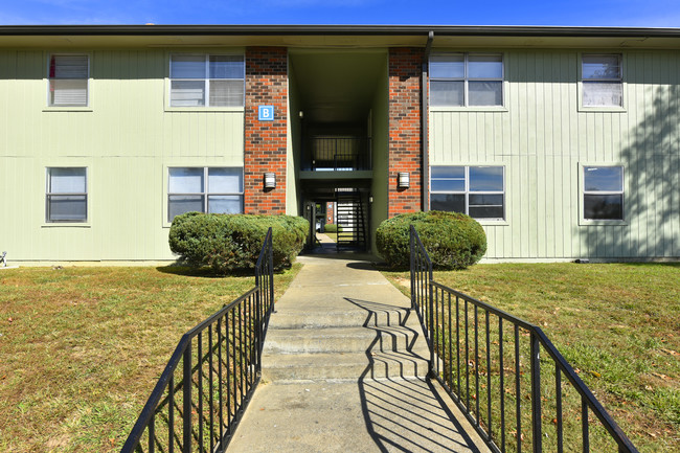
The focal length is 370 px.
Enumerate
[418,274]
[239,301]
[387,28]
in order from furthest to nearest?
[387,28]
[418,274]
[239,301]

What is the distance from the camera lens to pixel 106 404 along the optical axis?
2.67 meters

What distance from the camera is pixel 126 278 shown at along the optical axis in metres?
6.58

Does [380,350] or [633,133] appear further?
[633,133]

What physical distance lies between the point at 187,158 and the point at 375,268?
518 centimetres

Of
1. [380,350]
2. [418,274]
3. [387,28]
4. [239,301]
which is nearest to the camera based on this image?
[239,301]

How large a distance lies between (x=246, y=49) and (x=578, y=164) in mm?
8554

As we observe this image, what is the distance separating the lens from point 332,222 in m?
45.2

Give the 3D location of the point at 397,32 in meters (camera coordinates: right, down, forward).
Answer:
(1.30, -4.40, 8.34)

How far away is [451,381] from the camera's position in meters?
3.04

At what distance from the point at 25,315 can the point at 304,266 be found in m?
4.96

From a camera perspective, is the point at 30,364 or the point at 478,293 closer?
the point at 30,364

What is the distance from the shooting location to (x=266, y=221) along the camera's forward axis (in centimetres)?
714

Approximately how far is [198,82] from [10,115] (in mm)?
4482

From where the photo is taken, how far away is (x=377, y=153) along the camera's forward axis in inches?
421

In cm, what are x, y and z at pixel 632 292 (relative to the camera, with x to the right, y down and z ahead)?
(431, 97, 540)

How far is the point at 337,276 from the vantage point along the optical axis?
665 centimetres

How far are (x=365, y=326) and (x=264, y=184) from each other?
18.4 ft

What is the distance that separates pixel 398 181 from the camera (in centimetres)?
885

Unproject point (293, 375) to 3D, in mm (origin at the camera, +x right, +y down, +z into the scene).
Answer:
(-430, 1372, 3383)

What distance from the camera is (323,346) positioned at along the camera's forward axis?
3.64m

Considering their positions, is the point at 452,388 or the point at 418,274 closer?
the point at 452,388

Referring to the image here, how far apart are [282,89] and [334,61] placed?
179 centimetres
